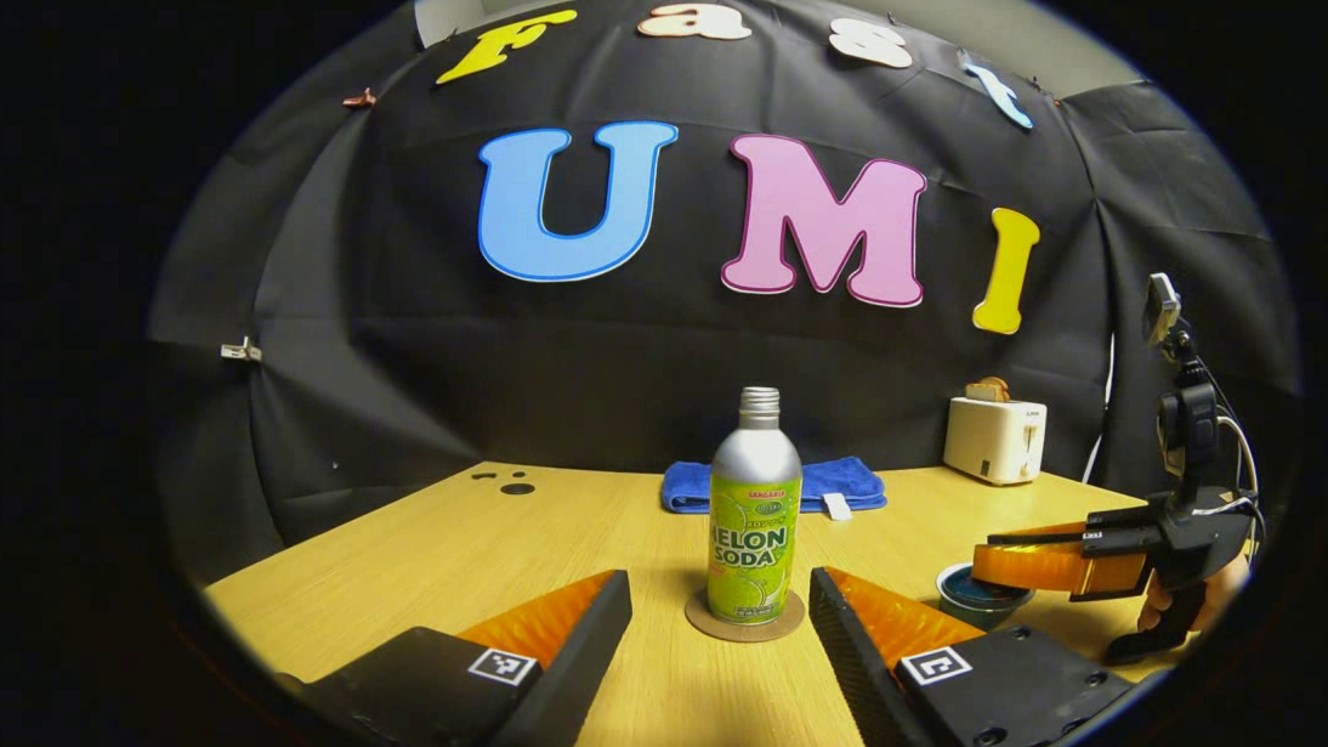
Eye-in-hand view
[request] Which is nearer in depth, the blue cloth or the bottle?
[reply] The bottle
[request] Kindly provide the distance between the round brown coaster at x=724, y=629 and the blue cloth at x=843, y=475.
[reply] ~36.7 cm
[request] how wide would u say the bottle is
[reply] ~5.5 cm
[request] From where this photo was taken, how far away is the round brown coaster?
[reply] ~22.9 cm
